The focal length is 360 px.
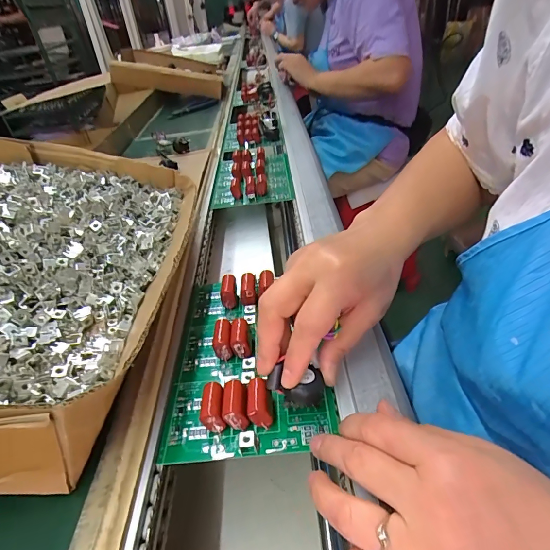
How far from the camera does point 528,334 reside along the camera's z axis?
0.210m

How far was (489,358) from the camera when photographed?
241 millimetres

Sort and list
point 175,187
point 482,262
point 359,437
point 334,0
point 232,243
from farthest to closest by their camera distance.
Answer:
point 334,0
point 232,243
point 175,187
point 482,262
point 359,437

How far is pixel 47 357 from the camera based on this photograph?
0.899 ft

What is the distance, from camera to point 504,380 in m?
0.224

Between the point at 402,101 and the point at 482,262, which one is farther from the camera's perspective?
the point at 402,101

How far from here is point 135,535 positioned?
0.680 ft

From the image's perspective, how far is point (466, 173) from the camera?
35.5cm

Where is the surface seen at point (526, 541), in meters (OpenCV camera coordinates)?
(0.103, 0.109, 0.149)

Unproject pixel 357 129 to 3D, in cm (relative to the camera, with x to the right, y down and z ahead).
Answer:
(23.6, -41.5, 104.3)

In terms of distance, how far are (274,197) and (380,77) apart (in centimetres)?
56.0

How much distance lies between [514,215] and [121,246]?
34.0 cm

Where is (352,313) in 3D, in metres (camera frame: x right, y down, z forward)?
(0.053, 0.026, 0.248)

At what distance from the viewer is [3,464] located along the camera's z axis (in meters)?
0.195

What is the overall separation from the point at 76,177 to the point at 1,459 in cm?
32.0

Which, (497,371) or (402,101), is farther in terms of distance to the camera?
(402,101)

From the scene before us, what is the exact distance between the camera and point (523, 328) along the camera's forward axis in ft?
0.706

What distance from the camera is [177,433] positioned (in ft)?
0.838

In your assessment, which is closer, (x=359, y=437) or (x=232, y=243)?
(x=359, y=437)

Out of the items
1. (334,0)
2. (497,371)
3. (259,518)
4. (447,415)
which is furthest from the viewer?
(334,0)

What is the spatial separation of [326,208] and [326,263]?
24.7cm

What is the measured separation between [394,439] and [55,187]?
16.28 inches

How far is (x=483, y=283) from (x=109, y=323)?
12.11 inches
